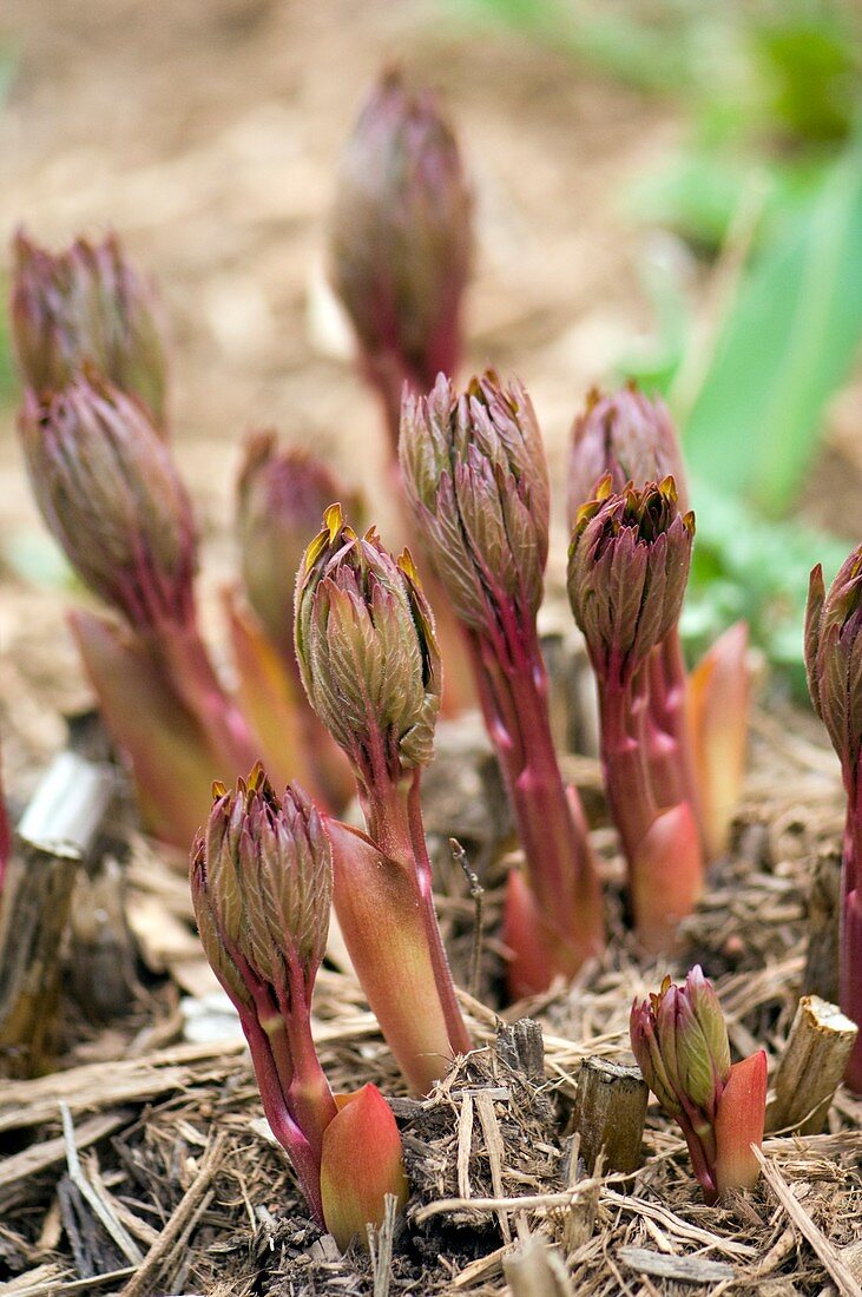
Operator: Which is greater in size, the purple-tinged bud near (x=272, y=948) or the red-tipped sprout near (x=499, y=631)?
Robot: the red-tipped sprout
Operator: From this photo, how wide is the pink stem near (x=537, y=777)? Give it in inches.
Robot: 0.4 inches
Operator: How much distance separates the camera from the pink stem near (x=537, y=777)? Give it in inches.
Robot: 16.3 inches
Operator: What's the range from the camera to the red-tipped sprout near (x=499, y=631)? Give it in inches.
Robot: 15.7 inches
